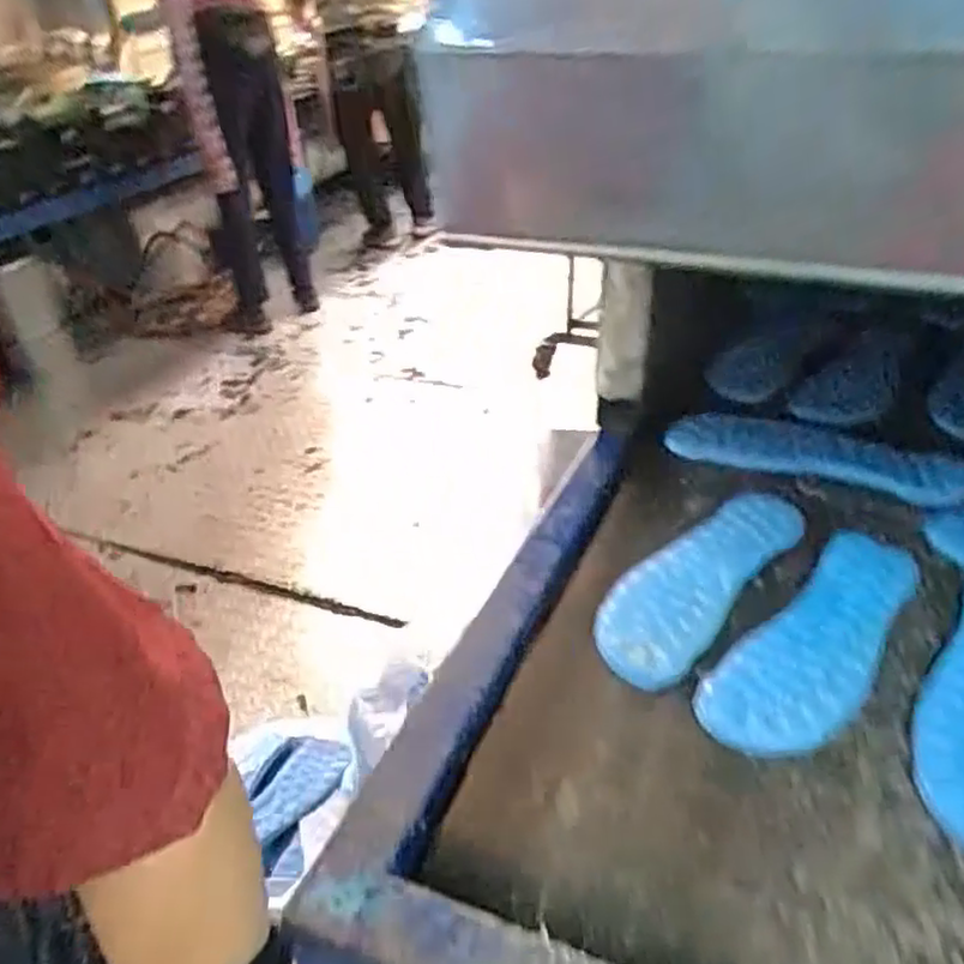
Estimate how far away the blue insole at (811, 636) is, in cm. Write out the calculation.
Edges: (910, 554), (729, 748)
Real size ≈ 18.6 cm
Size in the image = √((910 - 729)² + (748 - 554)²) = 265 px
Focal length ≈ 800 px
Distance from the camera = focal length × real size / size in the image = 800 × 18.6 / 265 = 56.2 cm
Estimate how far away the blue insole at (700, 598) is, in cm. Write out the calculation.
Edges: (766, 493), (615, 675)
Real size ≈ 18.4 cm
Size in the image = √((766 - 615)² + (675 - 493)²) = 236 px
Distance from the camera = focal length × real size / size in the image = 800 × 18.4 / 236 = 62.4 cm
